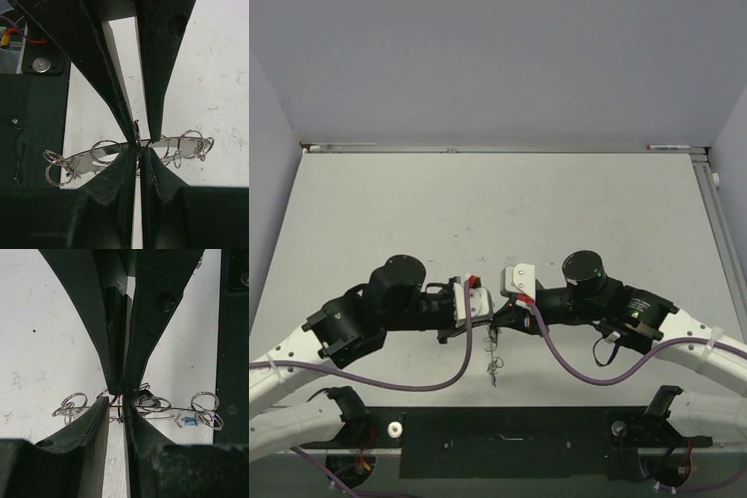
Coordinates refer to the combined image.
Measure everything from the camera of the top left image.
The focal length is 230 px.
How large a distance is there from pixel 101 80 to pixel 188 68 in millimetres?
355

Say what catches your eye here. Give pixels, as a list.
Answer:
- keyring [103,152]

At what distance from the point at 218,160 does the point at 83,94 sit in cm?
25.5

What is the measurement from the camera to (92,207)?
4.2 cm

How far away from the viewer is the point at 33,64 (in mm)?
404

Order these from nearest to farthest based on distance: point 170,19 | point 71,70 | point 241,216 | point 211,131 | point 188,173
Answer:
point 241,216, point 170,19, point 188,173, point 211,131, point 71,70

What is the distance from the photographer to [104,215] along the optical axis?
4.8 cm

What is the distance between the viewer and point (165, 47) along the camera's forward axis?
92 mm

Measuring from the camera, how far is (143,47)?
9.2 cm

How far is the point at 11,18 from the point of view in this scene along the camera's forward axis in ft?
1.43

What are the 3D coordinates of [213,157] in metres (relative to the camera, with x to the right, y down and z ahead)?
(0.149, 0.055, 0.366)

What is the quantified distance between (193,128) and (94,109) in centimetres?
17.2

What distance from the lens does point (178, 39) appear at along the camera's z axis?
89mm

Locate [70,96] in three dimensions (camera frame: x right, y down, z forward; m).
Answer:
(-0.090, -0.048, 0.392)

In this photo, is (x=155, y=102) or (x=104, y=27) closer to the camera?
(x=104, y=27)

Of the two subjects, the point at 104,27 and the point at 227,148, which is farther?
the point at 227,148

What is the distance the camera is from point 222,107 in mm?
397

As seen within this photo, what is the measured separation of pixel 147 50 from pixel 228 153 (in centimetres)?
33.3
